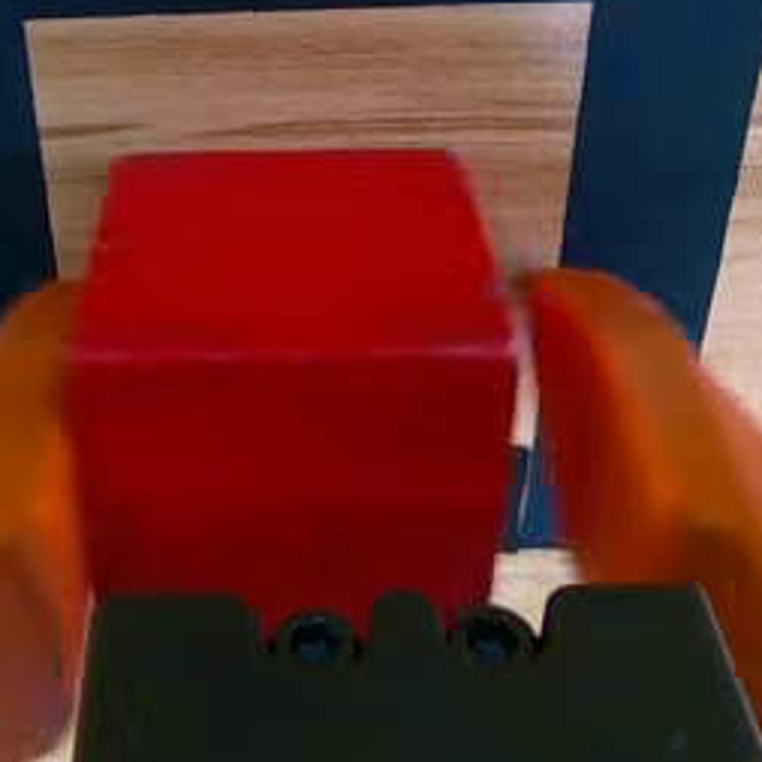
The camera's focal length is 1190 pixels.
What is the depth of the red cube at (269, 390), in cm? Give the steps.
Real span ≈ 3.9 cm
Opposite edges: (67, 390), (513, 390)
Apparent span = 513 - 67 = 446 px
Depth = focal length · real span / apparent span = 1190 · 3.9 / 446 = 10.4 cm
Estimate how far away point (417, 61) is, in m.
0.132
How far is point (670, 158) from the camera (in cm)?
13.8
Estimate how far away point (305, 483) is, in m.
0.108
